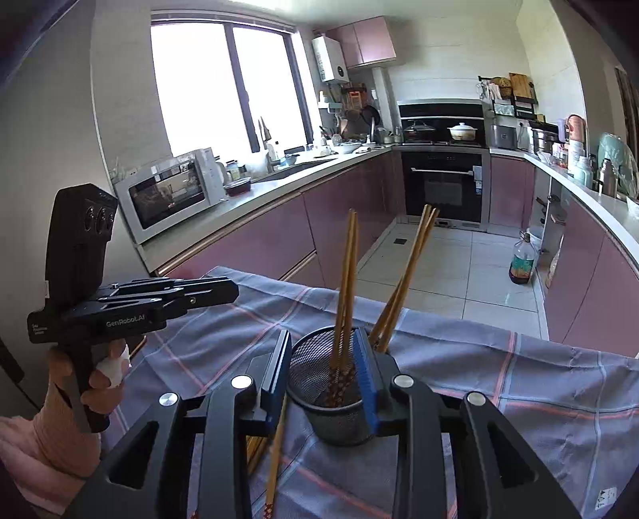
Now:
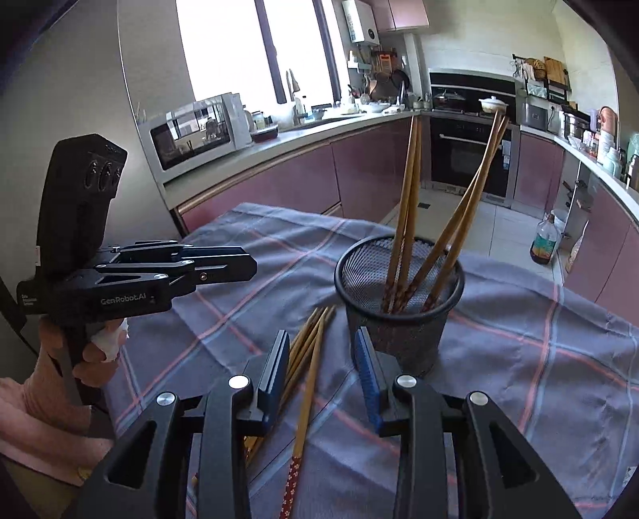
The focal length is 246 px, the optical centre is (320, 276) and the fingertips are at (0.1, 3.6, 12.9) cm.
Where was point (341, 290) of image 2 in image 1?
[290, 390]
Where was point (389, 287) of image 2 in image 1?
[333, 372]
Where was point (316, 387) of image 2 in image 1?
[281, 449]
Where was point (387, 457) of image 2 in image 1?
[342, 506]
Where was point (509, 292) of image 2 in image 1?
[461, 351]
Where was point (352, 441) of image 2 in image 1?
[313, 493]
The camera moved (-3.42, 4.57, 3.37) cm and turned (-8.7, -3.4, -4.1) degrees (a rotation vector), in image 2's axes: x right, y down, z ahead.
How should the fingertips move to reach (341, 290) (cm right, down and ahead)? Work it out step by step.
Match in image 1: (290, 390)
Lens distortion: too large to triangulate
Depth ~ 15.3 cm
Right of the camera = (x - centre x) * depth / focal length = (341 - 320) * 15.3 / 246 = 1.3 cm
Down from the camera = (y - centre y) * depth / focal length = (290 - 276) * 15.3 / 246 = 0.9 cm
Offset = (right, down, depth) - fingertips = (1.3, 0.9, 15.3) - (0.1, 3.6, 12.9) = (1.2, -2.7, 2.4) cm
If I closed now, would that point be between the fingertips? no
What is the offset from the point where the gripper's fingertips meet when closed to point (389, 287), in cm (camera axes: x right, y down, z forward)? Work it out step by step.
Match in image 1: (333, 372)
Lens distortion: small
Corrected for the turn = (333, 372) rotated by (8.7, 3.4, 4.1) degrees = (341, 333)
Parallax in x = 341 - 389 = -48 px
Pixels from centre = 341 - 320 = 21 px
Depth = (focal length * move right - pixels from centre * move ahead) / parallax = (246 * (-3.42) - 21 * 3.37) / (-48) = (-841.32 - 70.77) / (-48) = -912.09 / (-48) = 19.0 cm
Right of the camera = (x - centre x) * depth / focal length = (389 - 320) * 19.0 / 246 = 5.3 cm
Down from the camera = (y - centre y) * depth / focal length = (287 - 276) * 19.0 / 246 = 0.8 cm
Offset = (right, down, depth) - fingertips = (5.3, 0.8, 19.0) - (0.1, 3.6, 12.9) = (5.2, -2.8, 6.1) cm
If I closed now, would that point be between the fingertips? no
